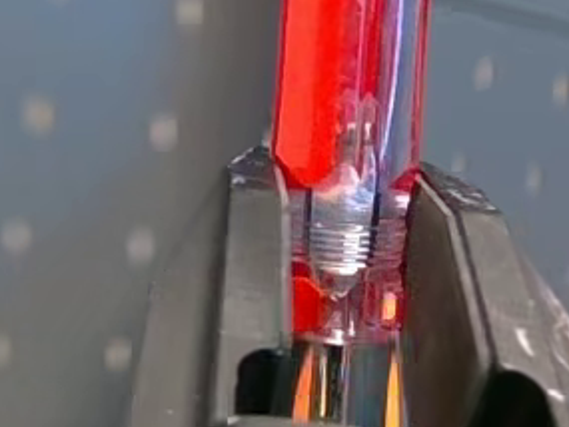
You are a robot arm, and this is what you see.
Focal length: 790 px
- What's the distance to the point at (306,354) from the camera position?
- 4.5 in
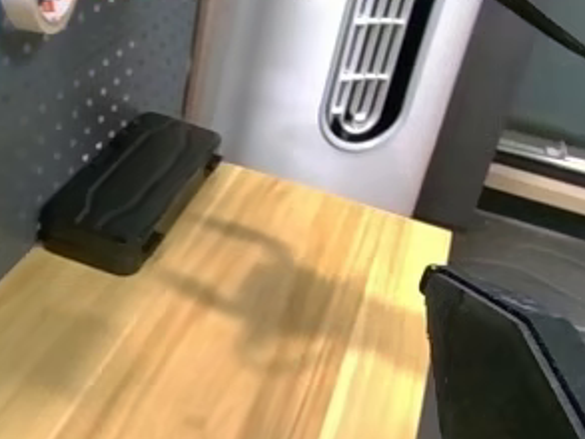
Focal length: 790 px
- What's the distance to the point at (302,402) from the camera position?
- 19.1 in
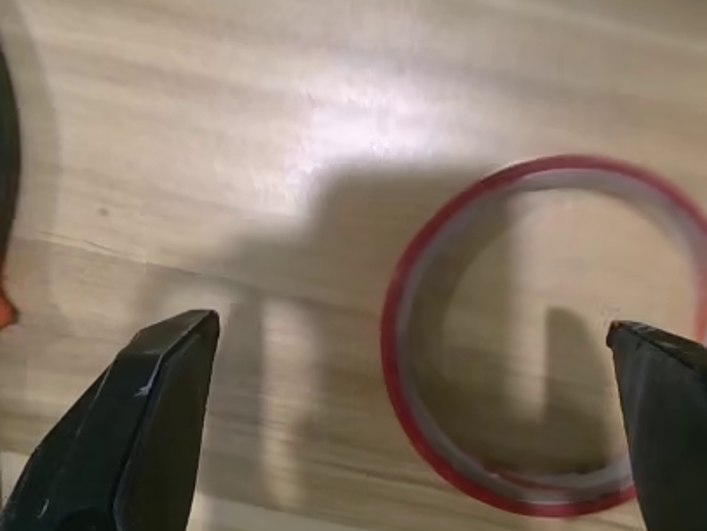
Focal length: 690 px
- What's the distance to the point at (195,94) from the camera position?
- 6.9 in
